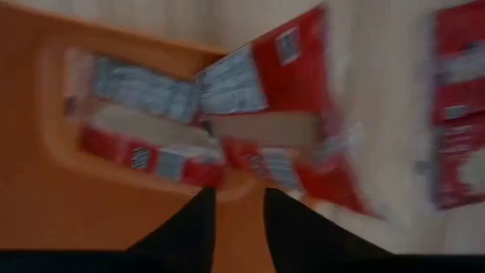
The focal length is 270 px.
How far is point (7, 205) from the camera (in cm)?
23.0
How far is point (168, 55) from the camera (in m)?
0.24
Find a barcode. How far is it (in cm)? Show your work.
Location: (171, 160)
Opposite edges: (157, 161), (183, 167)
Size in the image = √((183 − 157)² + (167 − 161)²) = 27 px
Actual size ≈ 2.7 cm
Depth = focal length × actual size ÷ size in the image = 270 × 2.7 ÷ 27 = 27.0 cm
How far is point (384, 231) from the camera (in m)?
0.32
